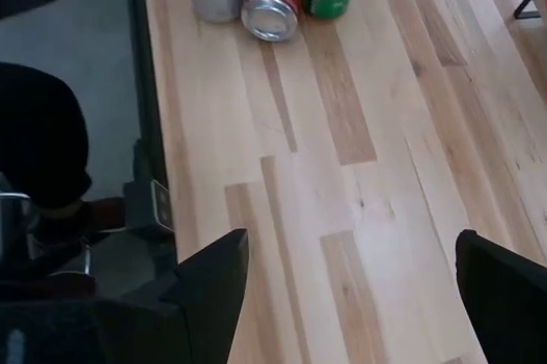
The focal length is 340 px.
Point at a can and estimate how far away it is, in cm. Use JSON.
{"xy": [270, 16], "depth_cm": 38.7}
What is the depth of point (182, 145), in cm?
36.3
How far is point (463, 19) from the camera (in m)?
0.490
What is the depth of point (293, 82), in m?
0.411
